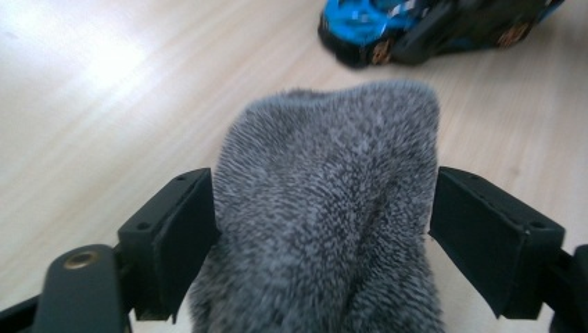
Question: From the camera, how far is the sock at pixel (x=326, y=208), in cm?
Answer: 9.0 cm

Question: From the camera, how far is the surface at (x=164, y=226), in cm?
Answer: 6.9 cm

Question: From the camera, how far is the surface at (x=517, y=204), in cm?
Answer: 7.3 cm

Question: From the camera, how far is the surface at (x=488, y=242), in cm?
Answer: 7.3 cm

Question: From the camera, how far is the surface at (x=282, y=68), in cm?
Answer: 20.1 cm

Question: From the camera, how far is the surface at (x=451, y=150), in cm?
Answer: 17.0 cm

